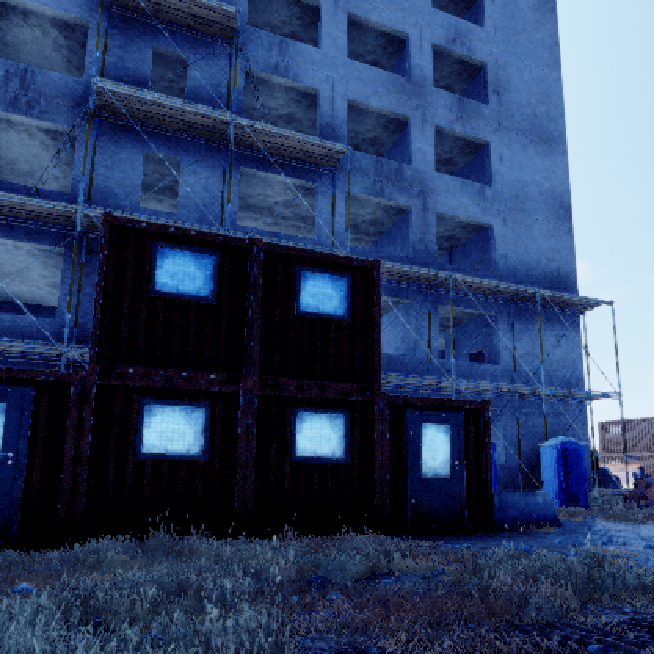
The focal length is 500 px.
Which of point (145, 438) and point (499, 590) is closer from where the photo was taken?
point (499, 590)

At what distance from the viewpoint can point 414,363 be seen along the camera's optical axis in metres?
18.9

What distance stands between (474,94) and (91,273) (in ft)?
65.4

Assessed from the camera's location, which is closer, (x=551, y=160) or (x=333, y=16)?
(x=333, y=16)

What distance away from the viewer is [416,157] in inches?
846

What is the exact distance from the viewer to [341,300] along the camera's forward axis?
31.3 ft

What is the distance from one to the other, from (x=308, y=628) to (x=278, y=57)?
68.7 feet

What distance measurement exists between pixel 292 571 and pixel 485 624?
171 cm

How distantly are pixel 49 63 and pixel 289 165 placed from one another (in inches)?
392

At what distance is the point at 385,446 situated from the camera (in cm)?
897

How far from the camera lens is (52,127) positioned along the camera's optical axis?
1700 cm

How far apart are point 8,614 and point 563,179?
26.4m

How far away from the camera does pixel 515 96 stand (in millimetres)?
24487

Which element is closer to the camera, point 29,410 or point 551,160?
point 29,410

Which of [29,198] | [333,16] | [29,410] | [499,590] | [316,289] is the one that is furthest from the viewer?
[333,16]

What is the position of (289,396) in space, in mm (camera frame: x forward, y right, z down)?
(8682, -634, 1241)

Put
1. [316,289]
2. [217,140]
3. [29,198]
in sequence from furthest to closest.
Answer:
[217,140] → [29,198] → [316,289]

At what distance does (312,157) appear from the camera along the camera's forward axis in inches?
747

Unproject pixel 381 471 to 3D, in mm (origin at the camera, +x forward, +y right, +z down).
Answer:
(8831, 1014, 2650)

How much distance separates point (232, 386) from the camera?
8398 mm

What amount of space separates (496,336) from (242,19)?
15552mm

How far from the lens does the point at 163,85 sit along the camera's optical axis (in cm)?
2149

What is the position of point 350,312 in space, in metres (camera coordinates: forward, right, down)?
(9.51, 0.47, -0.21)
